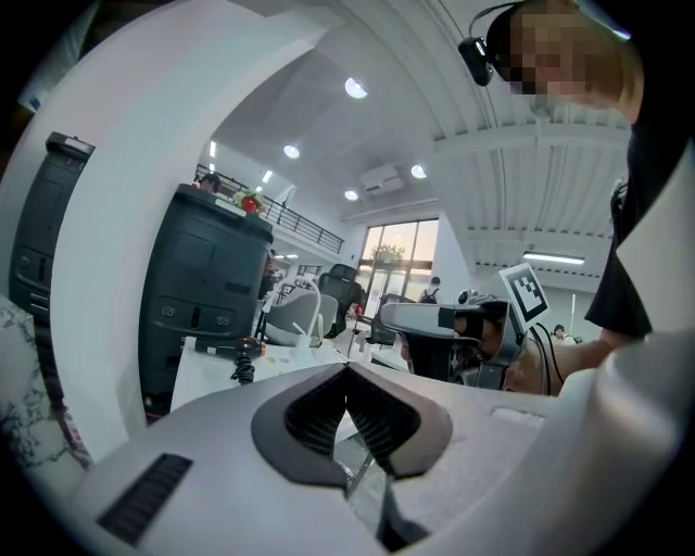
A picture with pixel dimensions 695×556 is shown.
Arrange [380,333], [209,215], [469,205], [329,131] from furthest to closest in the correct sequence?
[329,131]
[469,205]
[380,333]
[209,215]

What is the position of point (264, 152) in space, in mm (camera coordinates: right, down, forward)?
(-2750, -4177, 4338)

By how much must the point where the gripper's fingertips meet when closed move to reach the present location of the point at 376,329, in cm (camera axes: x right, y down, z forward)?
(32.5, 54.0, 170.9)

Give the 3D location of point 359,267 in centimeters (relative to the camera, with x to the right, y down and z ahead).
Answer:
(56.3, -45.4, 721.2)

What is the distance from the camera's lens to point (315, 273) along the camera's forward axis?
744.1cm

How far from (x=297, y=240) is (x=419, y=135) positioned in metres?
5.821

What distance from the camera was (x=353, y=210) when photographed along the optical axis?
696.9 cm

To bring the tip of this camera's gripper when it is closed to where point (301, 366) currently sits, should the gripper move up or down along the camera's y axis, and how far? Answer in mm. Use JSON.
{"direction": "down", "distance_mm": 329}

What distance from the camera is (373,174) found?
4918mm

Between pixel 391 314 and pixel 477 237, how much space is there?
11.629 ft

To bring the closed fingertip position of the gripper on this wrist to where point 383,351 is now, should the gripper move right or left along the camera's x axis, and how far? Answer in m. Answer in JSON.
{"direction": "right", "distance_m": 0.282}

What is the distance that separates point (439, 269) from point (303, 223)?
5336 mm

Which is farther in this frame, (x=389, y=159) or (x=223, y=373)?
(x=389, y=159)

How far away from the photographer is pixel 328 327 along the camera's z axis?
1.125 m

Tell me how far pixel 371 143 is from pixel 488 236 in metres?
3.654

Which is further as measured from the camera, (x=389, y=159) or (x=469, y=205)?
(x=389, y=159)

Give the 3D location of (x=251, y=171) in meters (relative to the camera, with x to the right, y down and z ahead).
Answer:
(-3.407, -3.813, 4.754)

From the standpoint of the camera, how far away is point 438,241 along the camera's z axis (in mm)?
4815

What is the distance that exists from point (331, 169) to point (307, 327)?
19.343 feet

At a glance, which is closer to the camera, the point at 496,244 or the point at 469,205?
the point at 469,205

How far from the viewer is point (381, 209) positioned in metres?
6.075

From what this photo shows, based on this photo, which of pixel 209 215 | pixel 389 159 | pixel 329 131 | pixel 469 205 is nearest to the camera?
pixel 209 215

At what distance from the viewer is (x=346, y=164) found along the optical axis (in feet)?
15.532

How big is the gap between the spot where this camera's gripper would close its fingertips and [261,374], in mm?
564

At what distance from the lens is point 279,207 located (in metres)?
5.815

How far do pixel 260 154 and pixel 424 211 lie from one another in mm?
6052

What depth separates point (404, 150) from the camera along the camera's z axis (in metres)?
3.634
